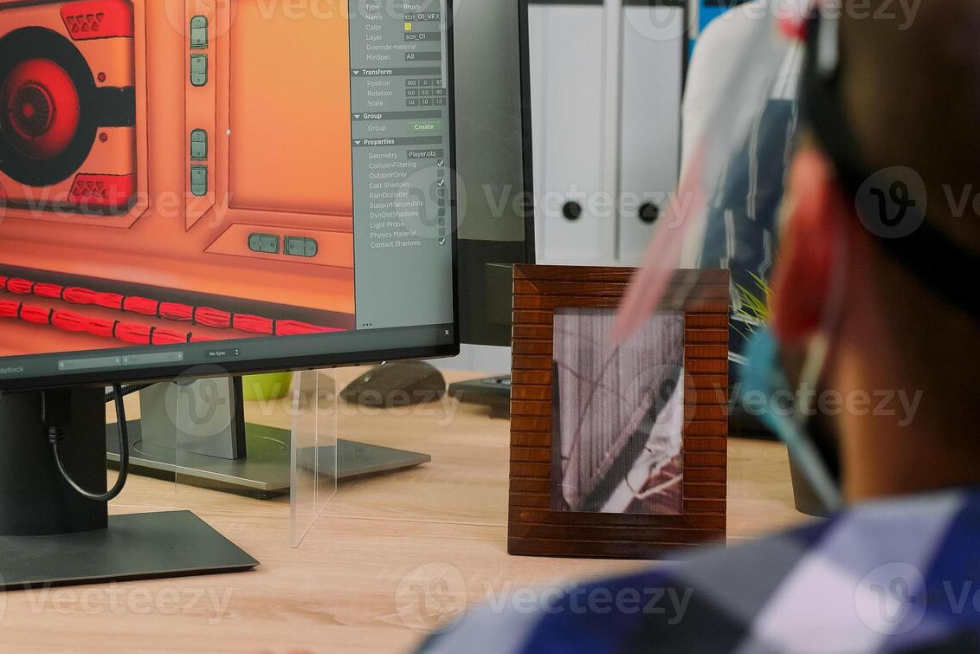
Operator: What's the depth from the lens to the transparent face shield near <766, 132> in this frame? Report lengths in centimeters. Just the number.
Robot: 81.1
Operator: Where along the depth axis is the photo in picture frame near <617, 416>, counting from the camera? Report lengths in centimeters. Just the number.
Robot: 119.7
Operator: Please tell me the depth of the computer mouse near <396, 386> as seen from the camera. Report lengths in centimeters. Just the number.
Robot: 162.9
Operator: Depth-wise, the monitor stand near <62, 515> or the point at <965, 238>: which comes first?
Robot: point at <965, 238>
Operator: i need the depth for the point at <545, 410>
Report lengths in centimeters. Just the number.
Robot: 119.7
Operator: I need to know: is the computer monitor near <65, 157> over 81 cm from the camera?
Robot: Yep.
